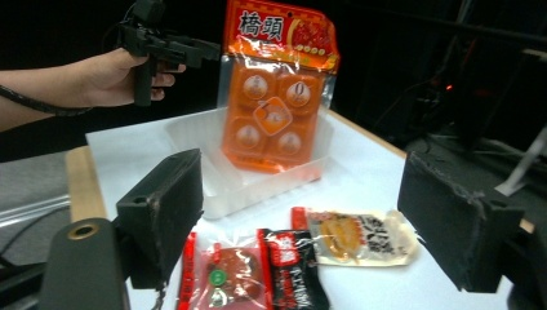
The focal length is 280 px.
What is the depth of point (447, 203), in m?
0.07
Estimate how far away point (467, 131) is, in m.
1.68
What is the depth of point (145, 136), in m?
0.55
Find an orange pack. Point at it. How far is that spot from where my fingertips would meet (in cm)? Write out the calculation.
Where the fingertips would meet: at (295, 170), depth ≈ 11.2 cm
Orange pack: at (281, 57), depth ≈ 43.8 cm
Forward = object depth - fingertip depth = 43.8 - 11.2 = 32.6 cm
Right of the fingertips ≈ 0.5 cm
Down from the fingertips ≈ -15.8 cm
Straight-line distance = sqrt(forward^2 + right^2 + down^2) = sqrt(32.6^2 + 0.5^2 + (-15.8)^2) = 36.2 cm
